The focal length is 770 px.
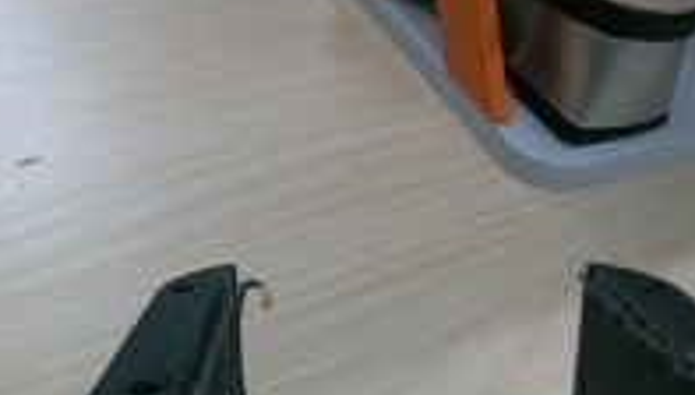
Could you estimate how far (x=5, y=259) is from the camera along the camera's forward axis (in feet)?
0.789

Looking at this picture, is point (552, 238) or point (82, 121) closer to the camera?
point (552, 238)

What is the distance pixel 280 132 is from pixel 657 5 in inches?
5.53

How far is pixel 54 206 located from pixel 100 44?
102 millimetres

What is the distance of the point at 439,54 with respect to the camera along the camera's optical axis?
0.328m

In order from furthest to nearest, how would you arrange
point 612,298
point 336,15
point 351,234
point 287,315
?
1. point 336,15
2. point 351,234
3. point 287,315
4. point 612,298

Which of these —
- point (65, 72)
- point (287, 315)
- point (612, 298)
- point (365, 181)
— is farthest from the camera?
point (65, 72)

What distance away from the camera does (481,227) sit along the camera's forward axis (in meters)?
0.269

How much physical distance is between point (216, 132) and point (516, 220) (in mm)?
117

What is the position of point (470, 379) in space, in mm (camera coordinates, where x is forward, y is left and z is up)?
(221, -36, -53)

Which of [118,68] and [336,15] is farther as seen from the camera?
[336,15]

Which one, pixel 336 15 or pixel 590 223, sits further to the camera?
pixel 336 15

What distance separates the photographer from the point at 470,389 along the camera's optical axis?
219mm

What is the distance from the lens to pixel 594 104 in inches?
11.12

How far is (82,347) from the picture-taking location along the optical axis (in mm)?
218

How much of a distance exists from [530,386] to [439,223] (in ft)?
0.229

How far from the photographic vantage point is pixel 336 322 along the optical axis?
23.3 centimetres

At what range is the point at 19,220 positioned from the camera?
25.4cm

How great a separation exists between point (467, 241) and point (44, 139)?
0.521ft

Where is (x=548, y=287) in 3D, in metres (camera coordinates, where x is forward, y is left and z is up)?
(0.251, -0.067, -0.030)

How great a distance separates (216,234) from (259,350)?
0.164ft

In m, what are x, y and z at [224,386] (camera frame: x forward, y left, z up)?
(0.089, 0.015, -0.022)

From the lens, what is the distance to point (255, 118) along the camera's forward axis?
0.305 m
